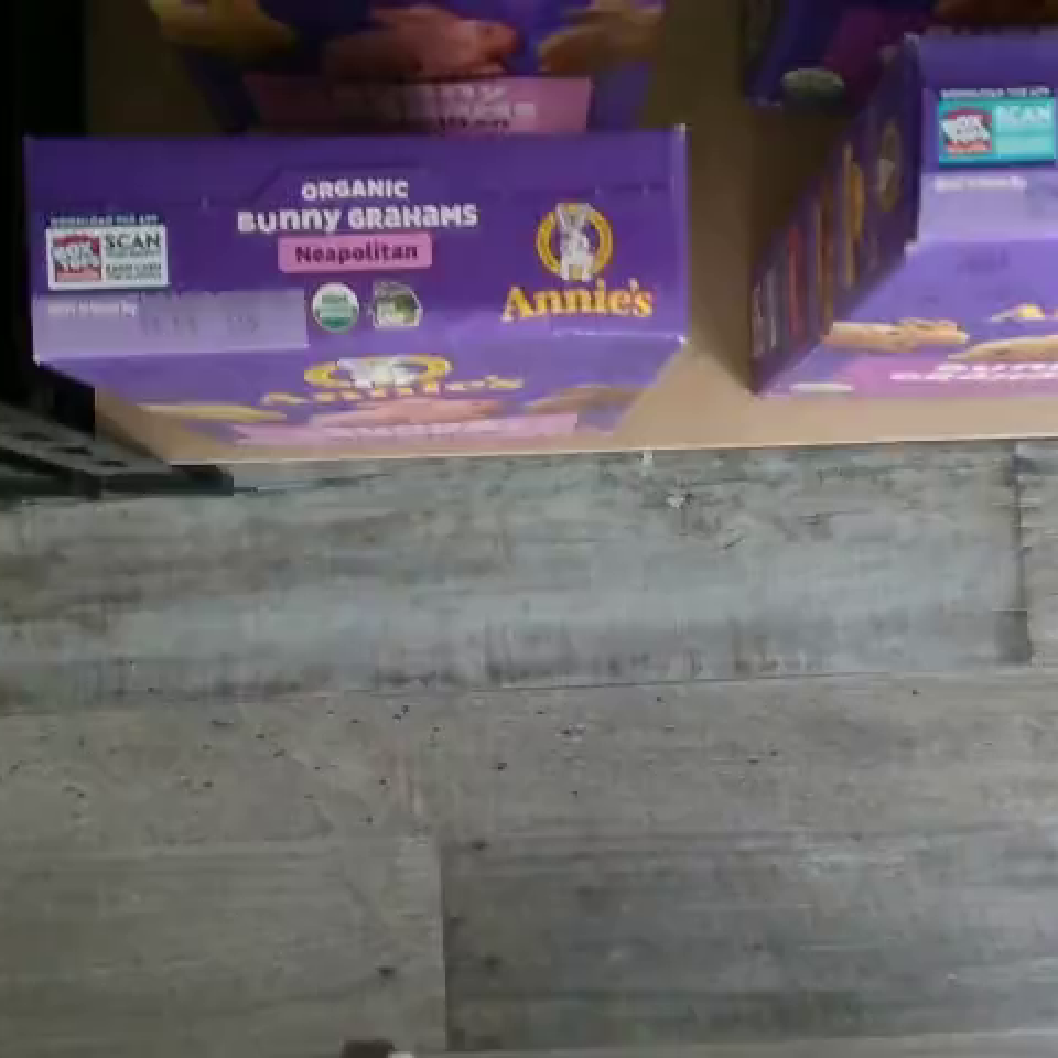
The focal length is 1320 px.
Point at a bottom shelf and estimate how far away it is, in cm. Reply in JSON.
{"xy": [713, 404], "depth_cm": 47.6}
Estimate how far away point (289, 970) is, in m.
0.537
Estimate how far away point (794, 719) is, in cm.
53.7
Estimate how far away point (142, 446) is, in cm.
47.3
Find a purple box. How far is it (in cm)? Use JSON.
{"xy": [355, 236], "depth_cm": 27.4}
